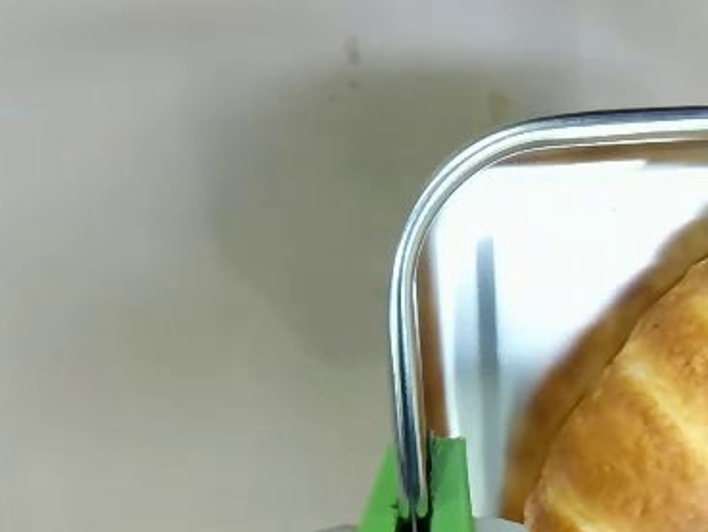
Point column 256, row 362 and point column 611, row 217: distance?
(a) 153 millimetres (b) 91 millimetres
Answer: (a)
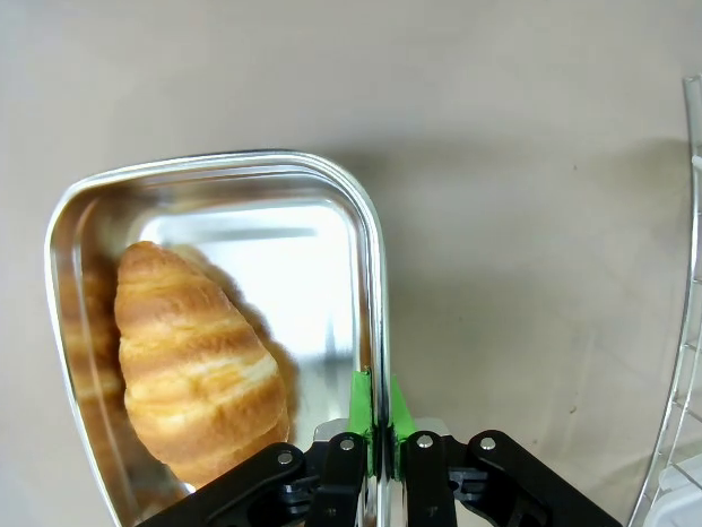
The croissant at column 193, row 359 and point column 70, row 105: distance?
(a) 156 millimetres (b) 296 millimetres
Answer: (a)
